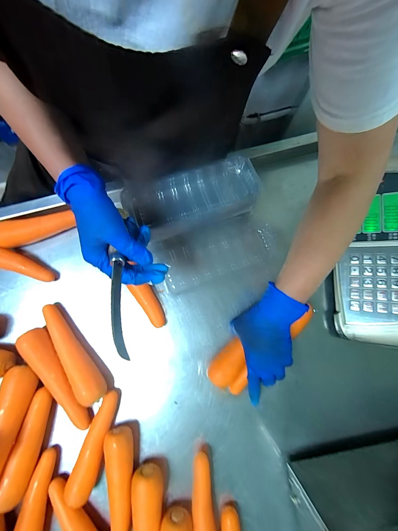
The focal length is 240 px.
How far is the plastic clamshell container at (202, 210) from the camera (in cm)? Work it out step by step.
Endpoints: (128, 214), (257, 174)
Actual size ≈ 25.3 cm
Size in pixels = sqrt((257 - 128)^2 + (214 - 174)^2) = 135 px
Distance = focal length * actual size / size in pixels = 240 * 25.3 / 135 = 45.0 cm
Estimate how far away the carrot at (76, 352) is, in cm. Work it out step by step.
Endpoints: (47, 304), (96, 402)
Actual size ≈ 18.9 cm
Size in pixels = sqrt((96 - 47)^2 + (402 - 304)^2) = 110 px
Distance = focal length * actual size / size in pixels = 240 * 18.9 / 110 = 41.2 cm
